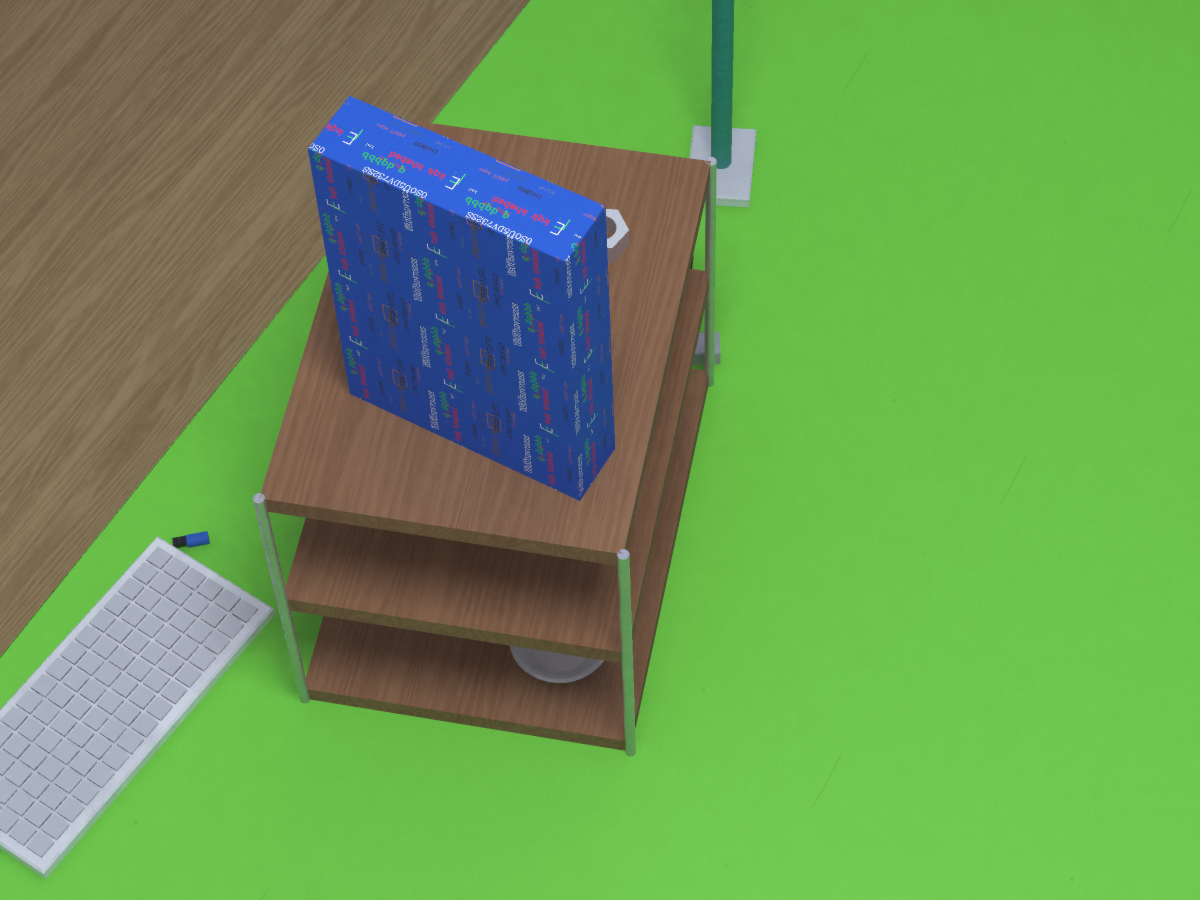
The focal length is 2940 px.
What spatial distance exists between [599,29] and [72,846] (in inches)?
38.53

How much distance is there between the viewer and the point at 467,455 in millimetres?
2236

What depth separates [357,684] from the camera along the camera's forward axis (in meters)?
2.469

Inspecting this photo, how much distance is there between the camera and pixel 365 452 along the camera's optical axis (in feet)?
7.348

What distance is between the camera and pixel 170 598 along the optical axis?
2522mm

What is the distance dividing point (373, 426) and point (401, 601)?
0.539ft

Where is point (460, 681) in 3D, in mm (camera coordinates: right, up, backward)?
(-117, -194, -2468)

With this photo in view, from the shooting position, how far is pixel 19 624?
10.899 ft

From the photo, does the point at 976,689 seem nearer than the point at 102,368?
Yes

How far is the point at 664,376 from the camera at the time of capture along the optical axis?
2.282 metres

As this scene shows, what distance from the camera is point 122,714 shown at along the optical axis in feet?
8.073

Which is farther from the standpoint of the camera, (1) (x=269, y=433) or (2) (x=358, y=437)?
(1) (x=269, y=433)

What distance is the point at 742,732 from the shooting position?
2.455m

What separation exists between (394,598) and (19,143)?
156.4 centimetres

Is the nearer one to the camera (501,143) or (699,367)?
(501,143)

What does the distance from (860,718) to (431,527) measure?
45.9 cm

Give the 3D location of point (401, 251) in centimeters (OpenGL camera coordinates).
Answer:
(-13.9, 13.9, -206.1)

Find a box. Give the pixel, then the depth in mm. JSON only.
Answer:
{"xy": [468, 295], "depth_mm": 2060}
